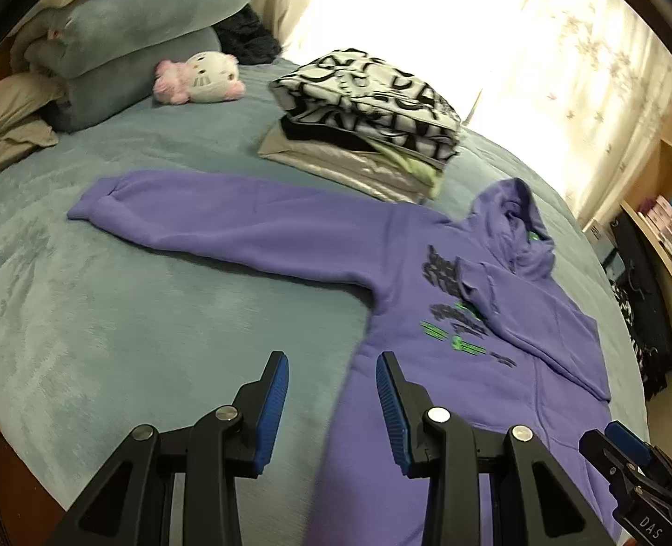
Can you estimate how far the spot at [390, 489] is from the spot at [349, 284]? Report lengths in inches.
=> About 7.9 in apart.
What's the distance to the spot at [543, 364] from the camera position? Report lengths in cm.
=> Close to 30.3 cm.
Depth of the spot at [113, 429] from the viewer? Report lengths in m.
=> It's roughly 0.129 m from the lens.
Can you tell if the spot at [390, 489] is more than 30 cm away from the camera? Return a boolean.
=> False
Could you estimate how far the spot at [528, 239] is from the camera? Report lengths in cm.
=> 53.3 cm.
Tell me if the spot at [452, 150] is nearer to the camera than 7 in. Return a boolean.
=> False
